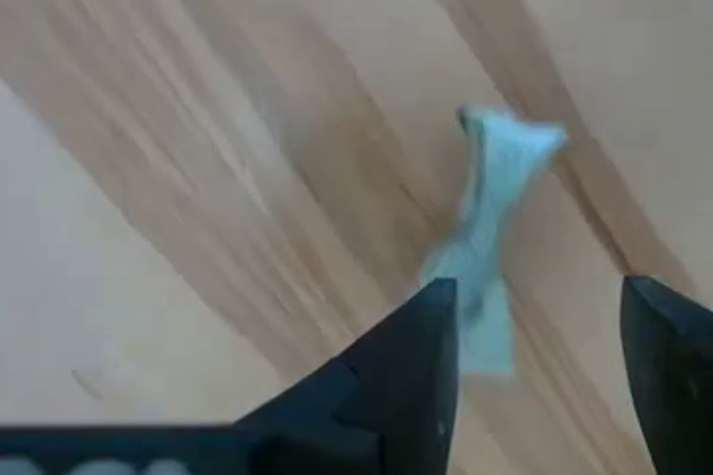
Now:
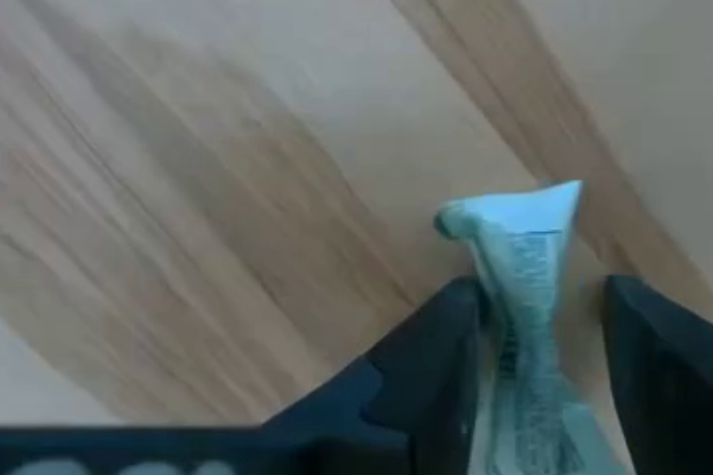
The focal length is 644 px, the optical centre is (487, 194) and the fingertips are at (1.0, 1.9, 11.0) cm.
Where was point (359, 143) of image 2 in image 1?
[391, 74]
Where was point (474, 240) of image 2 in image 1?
[478, 138]
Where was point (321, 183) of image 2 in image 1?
[360, 101]
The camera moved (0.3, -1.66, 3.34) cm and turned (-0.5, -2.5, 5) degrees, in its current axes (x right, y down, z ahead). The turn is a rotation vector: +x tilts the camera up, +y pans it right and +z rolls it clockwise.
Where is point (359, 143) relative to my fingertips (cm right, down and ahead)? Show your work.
In image 1: (391, 74)
Lens distortion: small
Corrected for the turn = (391, 74) rotated by (0.5, 2.5, -5) degrees = (409, 76)
Shift in y = 76 − 143 = -67 px
Pixels from centre = 76 − 194 = -118 px
Depth = (focal length × move down − pixels from centre × move ahead) ÷ shift = (644 × (-1.66) − (-118) × 3.34) ÷ (-67) = (-1069.04 − (-394.12)) ÷ (-67) = -674.92 ÷ (-67) = 10.1 cm
Right of the camera = (x − centre x) × depth ÷ focal length = (359 − 487) × 10.1 ÷ 644 = -2.0 cm
Down from the camera = (y − centre y) × depth ÷ focal length = (143 − 194) × 10.1 ÷ 644 = -0.8 cm
From the fingertips = (right, down, depth) − fingertips = (-2.0, -0.8, 10.1) − (1.0, 1.9, 11.0) = (-3.0, -2.7, -0.9) cm
Between the fingers? no
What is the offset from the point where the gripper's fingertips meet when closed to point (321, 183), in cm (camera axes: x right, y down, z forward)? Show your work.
In image 1: (360, 101)
Lens distortion: small
Corrected for the turn = (360, 101) rotated by (0.5, 2.5, -5) degrees = (381, 106)
Shift in y = 106 − 183 = -77 px
Pixels from centre = 106 − 194 = -88 px
Depth = (focal length × move down − pixels from centre × move ahead) ÷ shift = (644 × (-1.66) − (-88) × 3.34) ÷ (-77) = (-1069.04 − (-293.92)) ÷ (-77) = -775.12 ÷ (-77) = 10.1 cm
Right of the camera = (x − centre x) × depth ÷ focal length = (321 − 487) × 10.1 ÷ 644 = -2.6 cm
Down from the camera = (y − centre y) × depth ÷ focal length = (183 − 194) × 10.1 ÷ 644 = -0.2 cm
From the fingertips = (right, down, depth) − fingertips = (-2.6, -0.2, 10.1) − (1.0, 1.9, 11.0) = (-3.6, -2.1, -0.9) cm
Between the fingers? no
